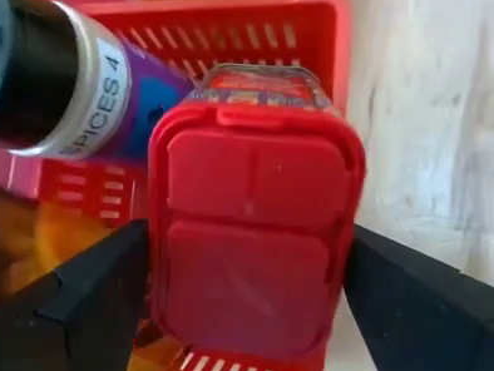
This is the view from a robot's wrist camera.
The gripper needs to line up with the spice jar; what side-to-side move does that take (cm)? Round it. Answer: left 5
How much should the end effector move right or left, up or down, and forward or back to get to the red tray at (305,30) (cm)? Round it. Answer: right 2 / up 5 / forward 6
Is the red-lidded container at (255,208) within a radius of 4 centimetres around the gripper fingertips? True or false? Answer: true
